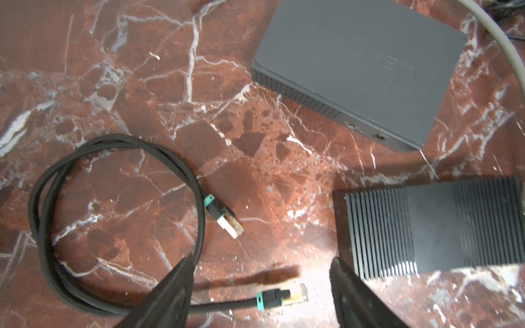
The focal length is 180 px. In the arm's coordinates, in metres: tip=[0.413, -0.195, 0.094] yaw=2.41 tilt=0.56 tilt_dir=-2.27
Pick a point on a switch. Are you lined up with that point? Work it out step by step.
Switch: pixel (431, 227)
Spot straight below the gripper: (261, 228)
Gap right in the image ≈ 0.138 m
Gap up in the image ≈ 0.006 m
Image right, in the arm's axes = (cos(yaw), sin(yaw)) = (cos(2.41), sin(2.41)) = (-0.744, 0.668)
Image up, in the arm's axes = (-sin(yaw), cos(yaw)) = (-0.668, -0.744)
Move = gap right × image right + gap up × image up = 0.138 × (-0.744, 0.668) + 0.006 × (-0.668, -0.744) = (-0.107, 0.088) m
New position = tip + move = (0.413, -0.195) + (-0.107, 0.088) = (0.306, -0.107) m
Distance to move = √((-0.107)² + 0.088²) = 0.139 m
Lined up (within 0.02 m)? 0.139 ≥ 0.02, so no
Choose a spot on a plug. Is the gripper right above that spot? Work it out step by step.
Plug: pixel (295, 293)
Spot straight below the gripper: (261, 228)
Gap right in the image ≈ 0.028 m
Gap up in the image ≈ -0.048 m
Image right, in the arm's axes = (cos(yaw), sin(yaw)) = (cos(2.41), sin(2.41)) = (-0.744, 0.668)
Image up, in the arm's axes = (-sin(yaw), cos(yaw)) = (-0.668, -0.744)
Move = gap right × image right + gap up × image up = 0.028 × (-0.744, 0.668) + (-0.048) × (-0.668, -0.744) = (0.011, 0.054) m
New position = tip + move = (0.413, -0.195) + (0.011, 0.054) = (0.424, -0.141) m
Distance to move = √(0.011² + 0.054²) = 0.055 m
Lined up (within 0.02 m)? 0.055 ≥ 0.02, so no
